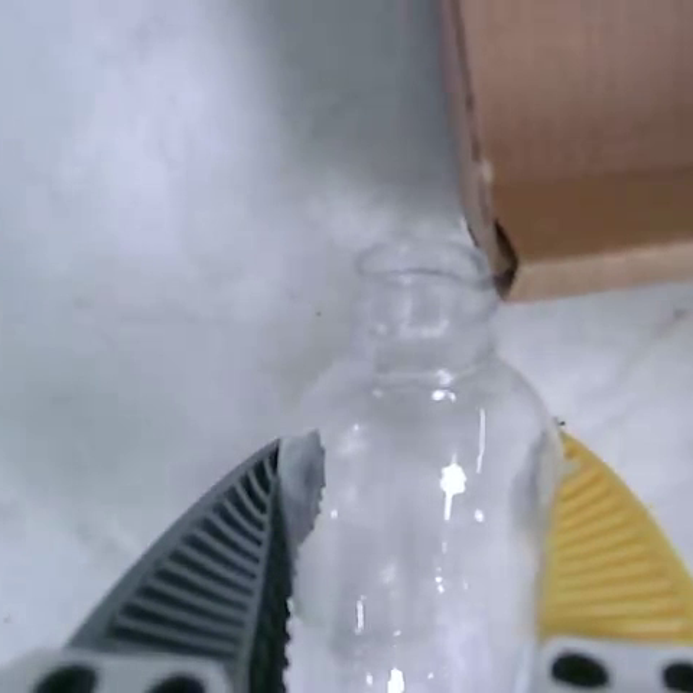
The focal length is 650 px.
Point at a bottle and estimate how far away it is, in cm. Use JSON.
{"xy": [458, 605], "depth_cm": 12.2}
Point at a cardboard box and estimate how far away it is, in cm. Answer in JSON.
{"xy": [650, 140], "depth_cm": 13.0}
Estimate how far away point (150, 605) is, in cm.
10.7
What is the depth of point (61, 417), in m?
0.15
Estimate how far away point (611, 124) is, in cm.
12.9
